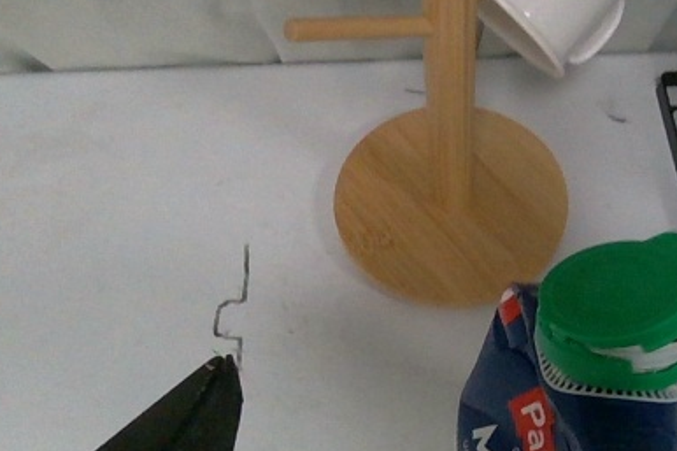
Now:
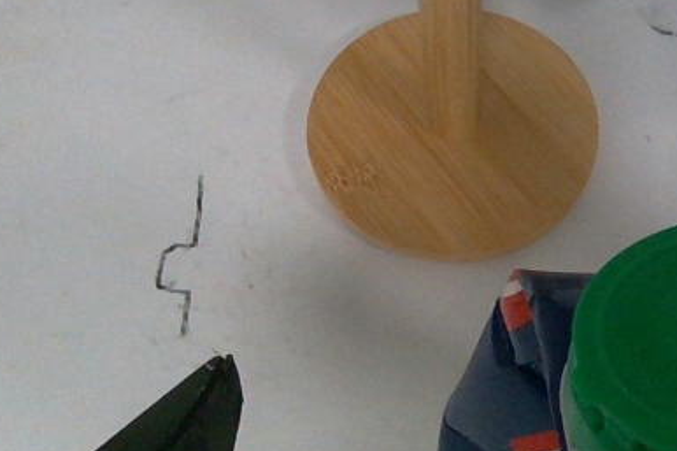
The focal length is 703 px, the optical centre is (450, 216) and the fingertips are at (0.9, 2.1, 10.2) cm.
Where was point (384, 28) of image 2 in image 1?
[394, 123]
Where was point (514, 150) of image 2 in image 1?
[501, 216]
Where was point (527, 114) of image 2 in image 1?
[510, 188]
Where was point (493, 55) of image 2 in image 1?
[483, 142]
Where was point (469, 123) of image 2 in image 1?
[465, 198]
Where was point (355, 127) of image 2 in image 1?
[373, 202]
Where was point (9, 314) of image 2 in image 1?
[94, 361]
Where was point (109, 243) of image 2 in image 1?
[174, 301]
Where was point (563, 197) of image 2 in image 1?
[542, 253]
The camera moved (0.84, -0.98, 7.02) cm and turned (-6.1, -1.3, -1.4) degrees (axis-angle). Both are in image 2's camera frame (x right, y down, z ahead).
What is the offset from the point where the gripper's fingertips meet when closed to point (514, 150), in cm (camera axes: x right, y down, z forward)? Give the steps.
Same point in image 1: (501, 216)
Lens distortion: small
Corrected for the turn = (501, 216) rotated by (6.1, 1.3, 1.4) degrees = (518, 142)
Shift in y = 142 - 150 = -8 px, too small to triangulate
Depth ~ 29.0 cm
Right of the camera = (x - centre x) * depth / focal length = (514 - 450) * 29.0 / 703 = 2.6 cm
Down from the camera = (y - centre y) * depth / focal length = (150 - 216) * 29.0 / 703 = -2.7 cm
Offset = (right, down, depth) - fingertips = (2.6, -2.7, 29.0) - (0.9, 2.1, 10.2) = (1.7, -4.8, 18.8) cm
Would the fingertips close on that exact spot? no
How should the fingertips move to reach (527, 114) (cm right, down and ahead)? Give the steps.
Same point in image 1: (510, 188)
Lens distortion: small
Corrected for the turn = (510, 188) rotated by (6.1, 1.3, 1.4) degrees = (528, 114)
Shift in x = 528 - 527 = 1 px, too small to triangulate
Depth ~ 29.7 cm
Right of the camera = (x - centre x) * depth / focal length = (527 - 450) * 29.7 / 703 = 3.3 cm
Down from the camera = (y - centre y) * depth / focal length = (114 - 216) * 29.7 / 703 = -4.3 cm
Offset = (right, down, depth) - fingertips = (3.3, -4.3, 29.7) - (0.9, 2.1, 10.2) = (2.4, -6.4, 19.5) cm
Would the fingertips close on that exact spot? no
